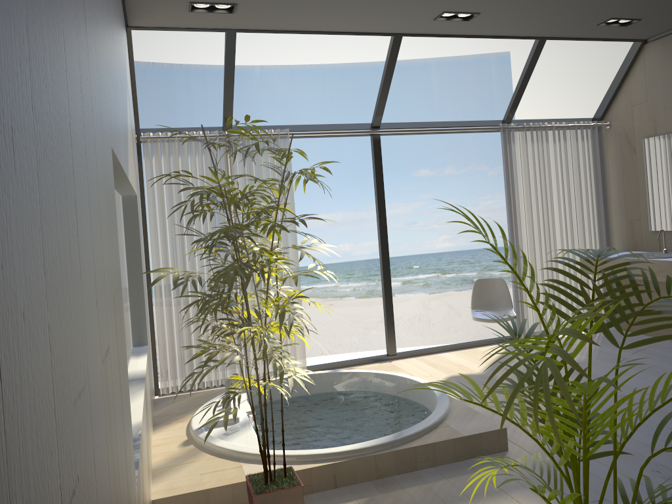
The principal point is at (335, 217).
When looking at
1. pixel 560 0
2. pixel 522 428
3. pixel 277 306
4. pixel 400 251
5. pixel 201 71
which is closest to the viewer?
pixel 522 428

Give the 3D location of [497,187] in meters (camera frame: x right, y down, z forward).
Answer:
(4.40, -0.81, 15.88)

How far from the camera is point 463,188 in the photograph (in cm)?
1591

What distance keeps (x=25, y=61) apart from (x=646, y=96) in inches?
233

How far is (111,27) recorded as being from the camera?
7.02ft

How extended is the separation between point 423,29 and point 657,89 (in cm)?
238

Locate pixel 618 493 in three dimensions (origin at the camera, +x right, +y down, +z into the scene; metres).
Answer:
(1.26, 1.23, 2.58)

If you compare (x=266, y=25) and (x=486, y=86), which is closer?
(x=266, y=25)

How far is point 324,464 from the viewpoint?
2.82 meters

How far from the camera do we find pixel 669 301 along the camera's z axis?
1.57 meters

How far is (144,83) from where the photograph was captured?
562 inches

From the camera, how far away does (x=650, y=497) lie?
1531 mm

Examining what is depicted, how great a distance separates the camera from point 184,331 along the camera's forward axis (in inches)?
184

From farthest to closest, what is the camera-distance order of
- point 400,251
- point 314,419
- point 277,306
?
point 400,251
point 314,419
point 277,306

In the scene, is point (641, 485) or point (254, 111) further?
point (254, 111)

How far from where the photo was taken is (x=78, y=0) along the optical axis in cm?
104

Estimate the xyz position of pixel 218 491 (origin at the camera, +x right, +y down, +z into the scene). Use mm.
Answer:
(-537, 1259, 2663)

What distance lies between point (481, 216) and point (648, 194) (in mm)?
10492

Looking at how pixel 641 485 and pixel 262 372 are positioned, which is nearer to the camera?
pixel 641 485

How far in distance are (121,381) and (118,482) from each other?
287mm

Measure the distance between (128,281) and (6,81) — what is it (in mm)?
2582

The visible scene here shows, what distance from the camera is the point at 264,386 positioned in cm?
236

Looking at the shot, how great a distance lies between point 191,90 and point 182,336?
444 inches
